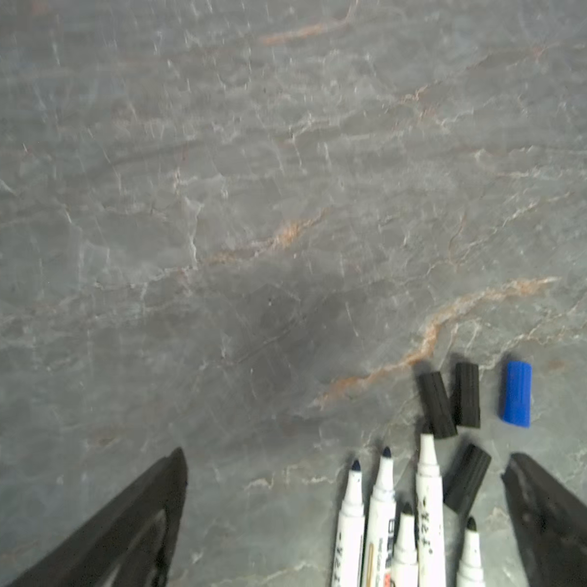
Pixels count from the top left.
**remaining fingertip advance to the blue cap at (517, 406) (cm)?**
7.9 cm.

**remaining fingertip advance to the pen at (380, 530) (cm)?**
3.6 cm.

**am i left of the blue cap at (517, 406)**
Yes.

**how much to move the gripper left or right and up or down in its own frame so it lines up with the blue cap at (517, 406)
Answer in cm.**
10.6 cm to the right and 5.4 cm down.

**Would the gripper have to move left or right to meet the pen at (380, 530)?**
Right.

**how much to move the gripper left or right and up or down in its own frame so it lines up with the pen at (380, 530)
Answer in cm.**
2.3 cm to the right and 8.9 cm down.

